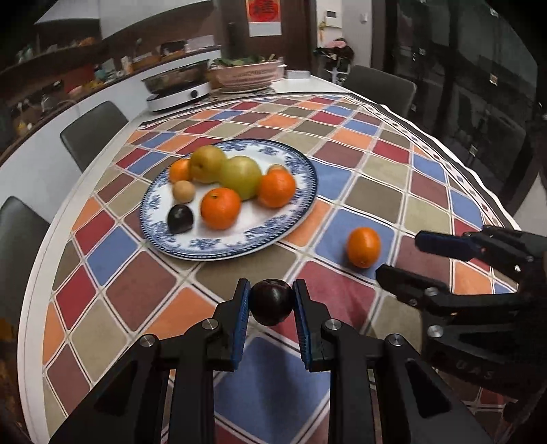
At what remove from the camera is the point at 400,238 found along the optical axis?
187mm

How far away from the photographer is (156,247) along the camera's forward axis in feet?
0.597

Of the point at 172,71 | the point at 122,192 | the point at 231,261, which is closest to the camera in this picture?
the point at 231,261

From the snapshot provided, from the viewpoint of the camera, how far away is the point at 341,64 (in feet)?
4.729

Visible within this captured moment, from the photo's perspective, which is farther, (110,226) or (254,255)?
(110,226)

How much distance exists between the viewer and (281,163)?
267 mm

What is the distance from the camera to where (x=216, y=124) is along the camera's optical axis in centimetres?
41.0

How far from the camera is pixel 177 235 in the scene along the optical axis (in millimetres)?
195

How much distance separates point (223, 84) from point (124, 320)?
73.8 centimetres

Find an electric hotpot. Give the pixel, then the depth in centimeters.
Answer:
(178, 89), 53.4 centimeters

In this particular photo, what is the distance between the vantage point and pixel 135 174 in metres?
0.307

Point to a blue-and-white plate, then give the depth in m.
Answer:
(297, 164), 0.255 m

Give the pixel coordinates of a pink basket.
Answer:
[246,77]

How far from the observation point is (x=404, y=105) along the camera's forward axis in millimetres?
480

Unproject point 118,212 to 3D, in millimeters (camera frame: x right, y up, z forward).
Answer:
(-220, 28, 243)

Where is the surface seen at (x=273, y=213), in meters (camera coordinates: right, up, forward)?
(0.002, 0.018, 0.208)

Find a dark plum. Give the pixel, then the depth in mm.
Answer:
(271, 301), 103 mm

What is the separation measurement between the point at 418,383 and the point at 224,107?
2.078ft

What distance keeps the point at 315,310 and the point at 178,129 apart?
497mm

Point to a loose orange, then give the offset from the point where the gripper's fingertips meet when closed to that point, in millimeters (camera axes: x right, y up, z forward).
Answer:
(363,247), offset (73, 23, 25)

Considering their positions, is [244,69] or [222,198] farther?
[244,69]

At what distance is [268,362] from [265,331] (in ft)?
0.078
